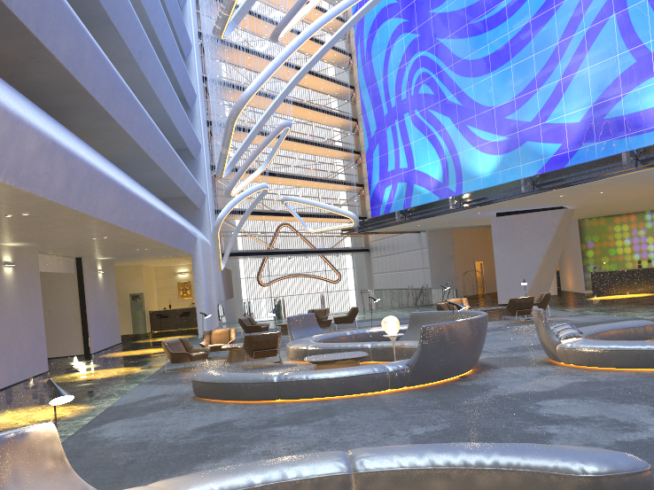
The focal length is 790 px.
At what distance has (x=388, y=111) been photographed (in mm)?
40560

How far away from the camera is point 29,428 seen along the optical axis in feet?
18.2

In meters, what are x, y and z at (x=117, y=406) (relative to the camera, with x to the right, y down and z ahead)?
(-3.62, 2.79, 13.40)

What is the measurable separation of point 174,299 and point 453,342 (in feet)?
109

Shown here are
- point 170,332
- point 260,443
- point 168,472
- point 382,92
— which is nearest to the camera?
point 168,472

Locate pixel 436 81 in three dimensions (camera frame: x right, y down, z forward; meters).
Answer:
(4.93, -7.34, 35.90)

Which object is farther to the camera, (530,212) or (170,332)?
(170,332)

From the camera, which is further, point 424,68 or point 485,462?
point 424,68

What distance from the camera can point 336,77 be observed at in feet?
198

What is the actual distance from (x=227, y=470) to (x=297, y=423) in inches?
164

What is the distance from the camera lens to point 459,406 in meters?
10.4

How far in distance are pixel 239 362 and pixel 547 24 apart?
17337mm

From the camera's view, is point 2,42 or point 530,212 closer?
point 2,42

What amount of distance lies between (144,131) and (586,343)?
531 inches

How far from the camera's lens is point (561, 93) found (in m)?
28.0

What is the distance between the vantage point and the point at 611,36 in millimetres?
25584

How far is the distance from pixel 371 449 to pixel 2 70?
1308 centimetres

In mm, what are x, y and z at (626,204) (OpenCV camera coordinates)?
(13204, -1778, 35020)

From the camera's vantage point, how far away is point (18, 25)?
1364cm

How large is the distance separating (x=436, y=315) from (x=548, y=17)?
16.4m

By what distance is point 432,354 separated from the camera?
1241 cm

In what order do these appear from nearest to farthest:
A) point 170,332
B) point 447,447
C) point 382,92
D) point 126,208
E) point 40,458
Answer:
point 40,458, point 447,447, point 126,208, point 170,332, point 382,92

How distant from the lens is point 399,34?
38.9 metres
